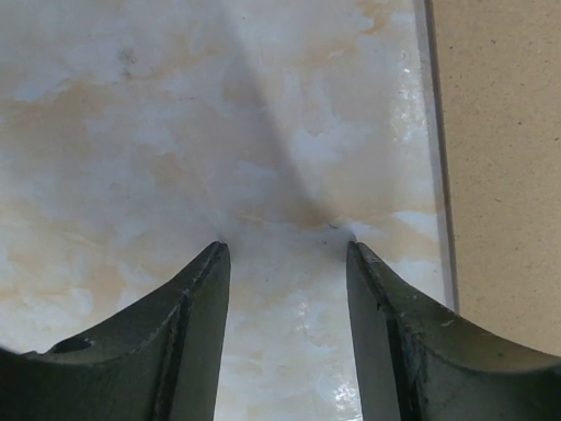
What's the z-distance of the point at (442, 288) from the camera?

The camera is 15.5 cm from the point at (442, 288).

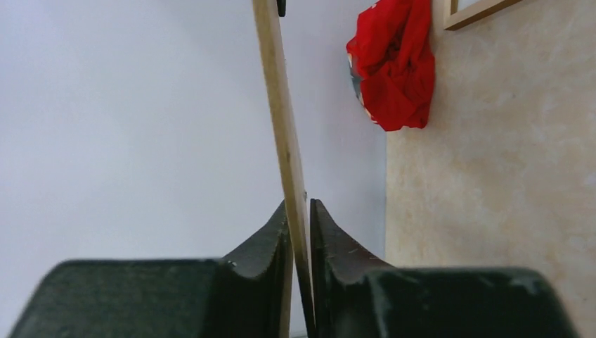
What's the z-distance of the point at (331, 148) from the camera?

The camera is 67.1 cm from the point at (331, 148).

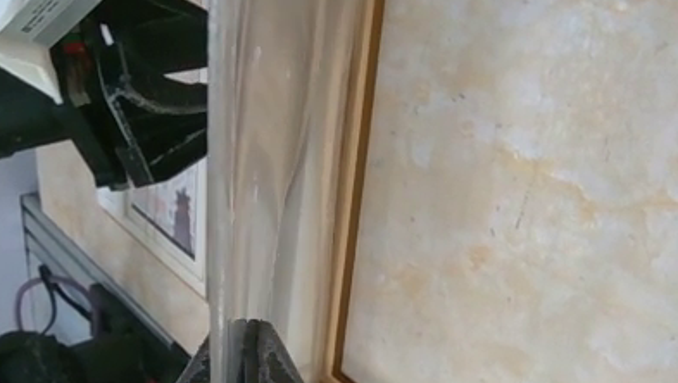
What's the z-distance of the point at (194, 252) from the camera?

The camera is 54.8 cm from the point at (194, 252).

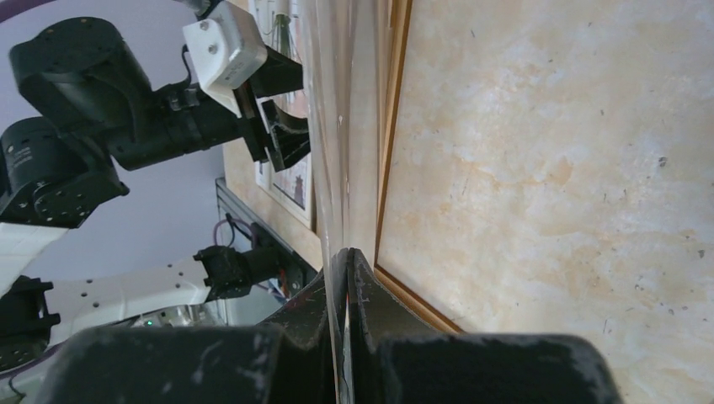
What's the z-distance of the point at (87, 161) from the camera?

The camera is 28.2 cm from the point at (87, 161).

